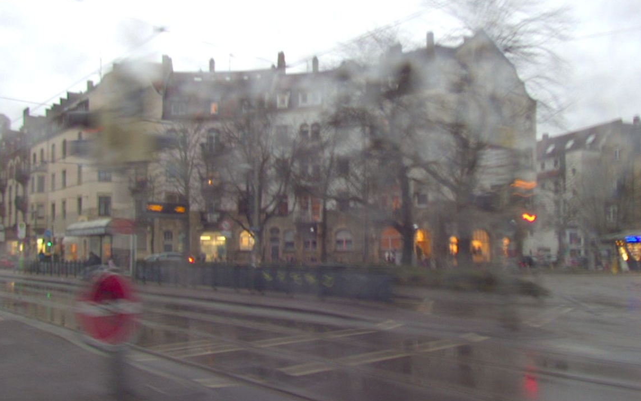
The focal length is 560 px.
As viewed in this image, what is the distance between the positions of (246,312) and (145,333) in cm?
406

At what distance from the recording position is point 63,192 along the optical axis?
63611 millimetres

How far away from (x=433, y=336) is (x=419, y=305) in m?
9.65

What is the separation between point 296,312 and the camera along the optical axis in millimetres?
13739

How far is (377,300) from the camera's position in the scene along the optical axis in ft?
45.4

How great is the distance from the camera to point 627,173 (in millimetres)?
56232

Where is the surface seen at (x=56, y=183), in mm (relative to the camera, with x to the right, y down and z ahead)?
(-30656, -1874, 64757)

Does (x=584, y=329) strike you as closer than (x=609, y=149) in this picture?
Yes

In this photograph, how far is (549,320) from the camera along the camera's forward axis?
32.9ft

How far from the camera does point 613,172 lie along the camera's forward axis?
70.2 m

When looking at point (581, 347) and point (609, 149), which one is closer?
point (581, 347)

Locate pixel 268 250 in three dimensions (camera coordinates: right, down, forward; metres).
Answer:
(-5.26, 4.97, 56.79)

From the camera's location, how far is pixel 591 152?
253ft

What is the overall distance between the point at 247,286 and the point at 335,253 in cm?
3639

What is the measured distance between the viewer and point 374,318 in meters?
12.9

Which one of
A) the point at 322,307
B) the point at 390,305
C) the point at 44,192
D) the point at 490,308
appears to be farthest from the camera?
the point at 44,192

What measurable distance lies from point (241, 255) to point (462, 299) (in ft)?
128

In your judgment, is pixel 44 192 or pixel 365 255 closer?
pixel 365 255

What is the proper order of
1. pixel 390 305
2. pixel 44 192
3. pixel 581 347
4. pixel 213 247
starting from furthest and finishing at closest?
pixel 44 192 > pixel 213 247 > pixel 390 305 > pixel 581 347

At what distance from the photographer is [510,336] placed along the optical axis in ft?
33.7

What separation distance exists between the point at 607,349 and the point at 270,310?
8156 millimetres

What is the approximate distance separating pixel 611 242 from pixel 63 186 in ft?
184

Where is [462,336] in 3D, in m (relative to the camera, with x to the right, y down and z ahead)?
(2.58, 2.42, 10.21)
